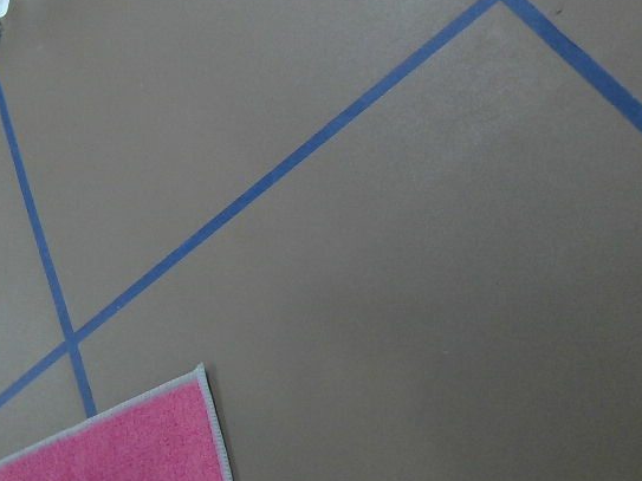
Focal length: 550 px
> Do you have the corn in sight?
No.
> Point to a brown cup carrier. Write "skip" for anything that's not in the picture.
skip
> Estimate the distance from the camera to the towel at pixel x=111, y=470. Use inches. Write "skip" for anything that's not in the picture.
I'd say 14.6 in.
